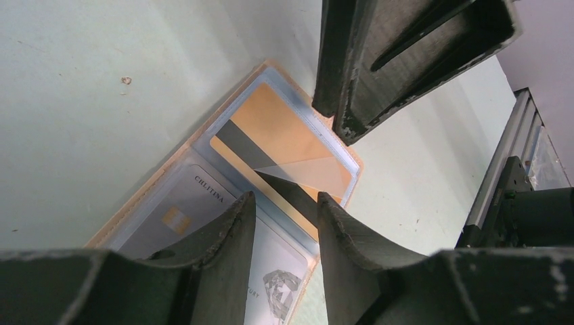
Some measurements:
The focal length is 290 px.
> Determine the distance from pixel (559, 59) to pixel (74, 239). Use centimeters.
Around 68.2 cm, point to point.
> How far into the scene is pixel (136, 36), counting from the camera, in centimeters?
14.4 cm or so.
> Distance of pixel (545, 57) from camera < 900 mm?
Yes
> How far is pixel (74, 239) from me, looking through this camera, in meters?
Around 0.114 m.
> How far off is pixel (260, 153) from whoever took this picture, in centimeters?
The camera is 16.3 cm from pixel (260, 153).
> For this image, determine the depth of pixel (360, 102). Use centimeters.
I'd estimate 13.3 cm.
